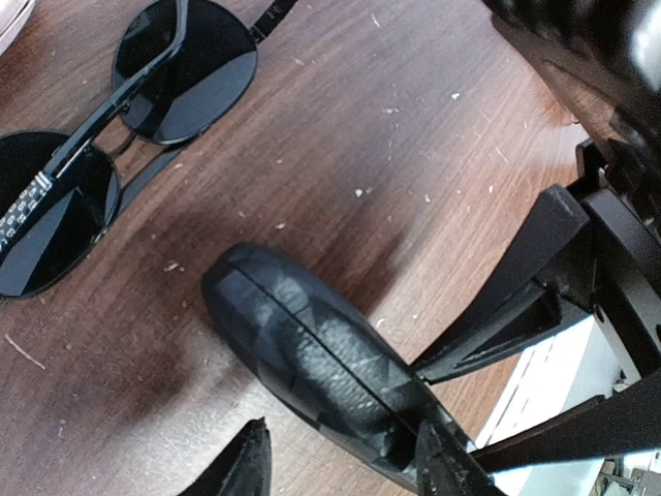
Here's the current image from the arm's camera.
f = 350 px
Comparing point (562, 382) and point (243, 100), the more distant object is point (562, 382).
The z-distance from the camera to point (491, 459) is 79 millimetres.
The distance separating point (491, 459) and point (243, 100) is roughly 150 millimetres.
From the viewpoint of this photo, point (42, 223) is 83 millimetres away.
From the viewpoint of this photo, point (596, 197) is 79 millimetres away.
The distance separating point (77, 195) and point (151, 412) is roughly 80 millimetres.
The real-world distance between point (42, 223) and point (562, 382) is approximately 404 millimetres.
